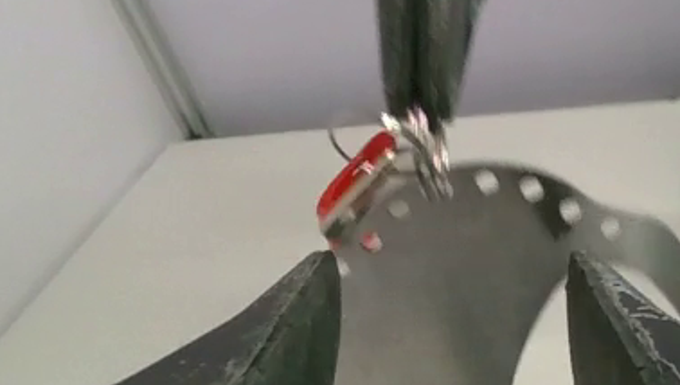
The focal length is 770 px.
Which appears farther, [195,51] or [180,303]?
[195,51]

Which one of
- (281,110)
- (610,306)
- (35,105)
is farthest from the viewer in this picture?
(281,110)

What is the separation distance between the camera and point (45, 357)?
0.802 m

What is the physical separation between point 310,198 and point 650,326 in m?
0.772

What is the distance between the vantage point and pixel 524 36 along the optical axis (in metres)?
0.876

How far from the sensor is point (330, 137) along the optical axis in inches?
37.72

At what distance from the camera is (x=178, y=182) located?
3.260ft

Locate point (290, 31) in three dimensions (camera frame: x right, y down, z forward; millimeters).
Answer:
(-58, -203, 988)

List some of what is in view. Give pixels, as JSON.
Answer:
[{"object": "red key", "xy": [353, 184]}, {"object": "keyring", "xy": [434, 164]}]

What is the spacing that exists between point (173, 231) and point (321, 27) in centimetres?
30.0

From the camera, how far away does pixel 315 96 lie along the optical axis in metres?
1.036

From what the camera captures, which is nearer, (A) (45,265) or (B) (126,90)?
(A) (45,265)

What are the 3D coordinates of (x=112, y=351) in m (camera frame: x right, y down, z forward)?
(-0.210, 0.149, 0.772)

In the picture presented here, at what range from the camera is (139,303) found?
0.818m

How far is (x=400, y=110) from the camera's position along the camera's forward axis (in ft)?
0.440

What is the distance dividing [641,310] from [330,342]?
55 mm

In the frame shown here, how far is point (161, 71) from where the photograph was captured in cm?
108.2

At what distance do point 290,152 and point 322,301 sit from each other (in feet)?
2.739
